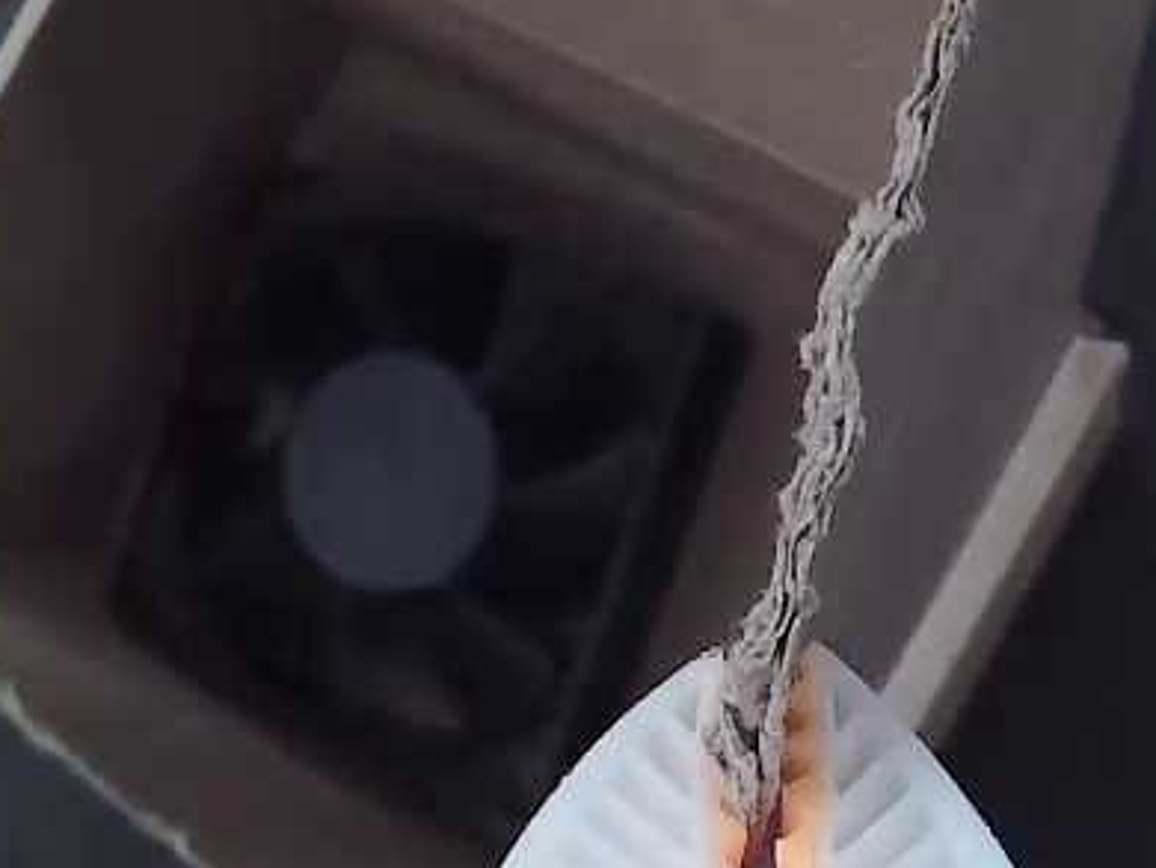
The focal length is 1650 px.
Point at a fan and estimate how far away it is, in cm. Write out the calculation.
Position in the image: (410, 505)
Edges: (329, 757), (504, 241)
Apparent size = sqrt((504 - 329)^2 + (757 - 241)^2) = 545 px
Real size: about 9.9 cm
Distance from the camera = focal length * real size / apparent size = 1650 * 9.9 / 545 = 30.0 cm
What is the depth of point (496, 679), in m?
0.280
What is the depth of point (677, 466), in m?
0.281
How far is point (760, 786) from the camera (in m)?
0.129
